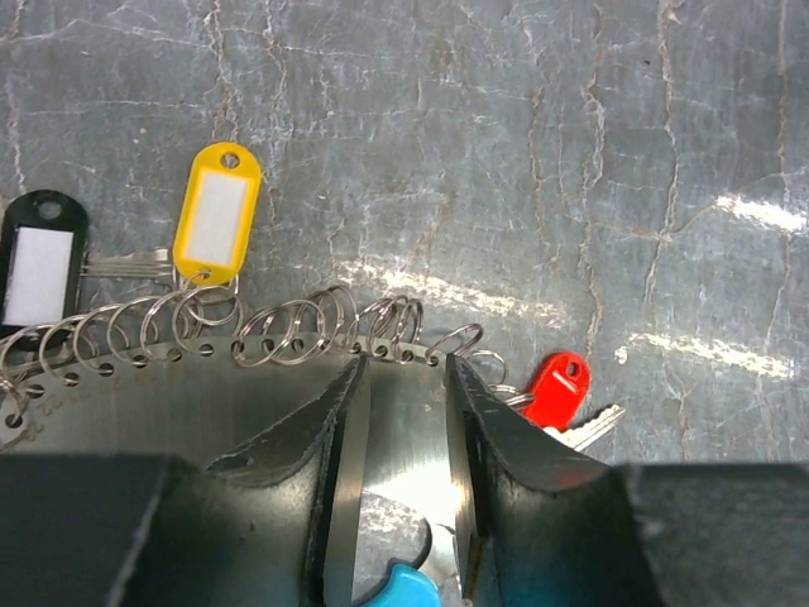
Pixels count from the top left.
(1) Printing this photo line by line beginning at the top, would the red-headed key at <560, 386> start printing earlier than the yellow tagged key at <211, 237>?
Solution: no
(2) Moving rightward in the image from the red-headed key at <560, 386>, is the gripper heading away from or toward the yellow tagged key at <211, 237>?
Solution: away from
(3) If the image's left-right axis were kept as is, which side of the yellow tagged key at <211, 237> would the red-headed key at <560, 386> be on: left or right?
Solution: right
